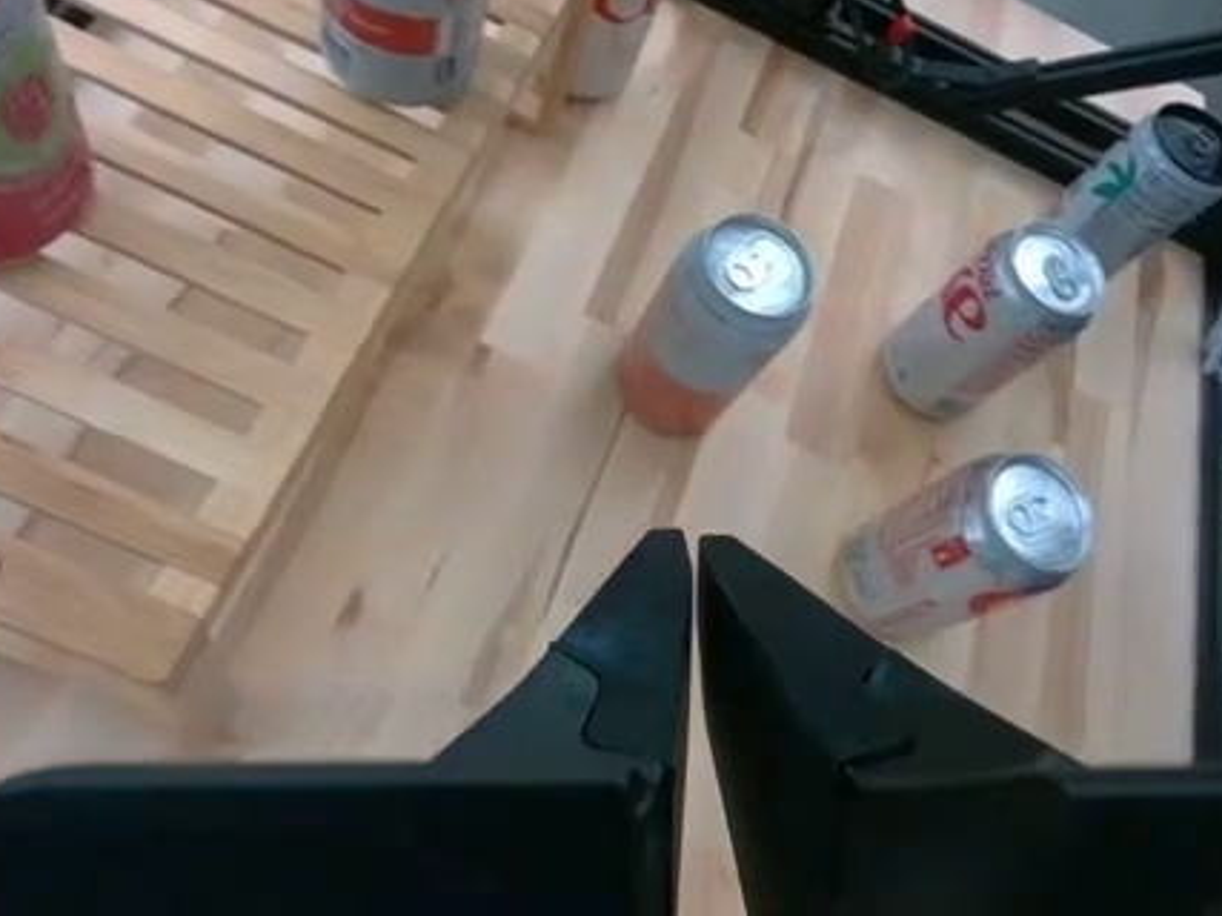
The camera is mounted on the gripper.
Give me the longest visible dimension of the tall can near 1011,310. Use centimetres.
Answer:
12.7cm
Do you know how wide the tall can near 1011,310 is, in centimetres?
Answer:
5.9cm
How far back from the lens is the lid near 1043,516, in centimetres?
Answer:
39.3cm
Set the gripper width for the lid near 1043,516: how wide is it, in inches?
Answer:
2.1in
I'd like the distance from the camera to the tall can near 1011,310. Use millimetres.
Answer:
458mm
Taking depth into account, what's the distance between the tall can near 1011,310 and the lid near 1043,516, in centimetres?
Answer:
11.6cm
